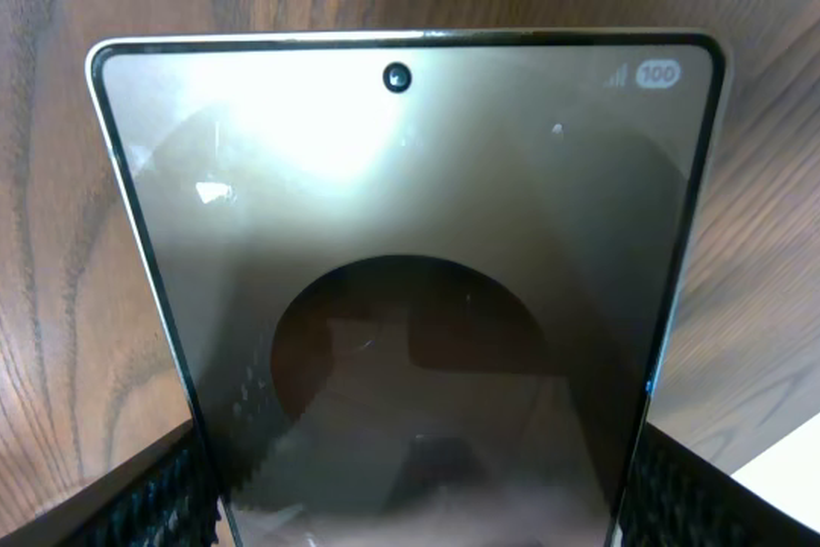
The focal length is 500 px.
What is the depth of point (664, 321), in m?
0.079
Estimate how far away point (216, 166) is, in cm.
6.9
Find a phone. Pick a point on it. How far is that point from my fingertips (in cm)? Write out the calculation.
Where the fingertips would meet: at (422, 449), depth ≈ 9.5 cm
Phone: at (412, 192), depth ≈ 7.0 cm
Ahead = object depth - fingertip depth = 7.0 - 9.5 = -2.5 cm
Right of the fingertips ≈ -0.1 cm
Down from the fingertips ≈ -4.5 cm
Total distance = √(ahead² + right² + down²) = √((-2.5)² + (-0.1)² + (-4.5)²) = 5.1 cm
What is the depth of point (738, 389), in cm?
40.1
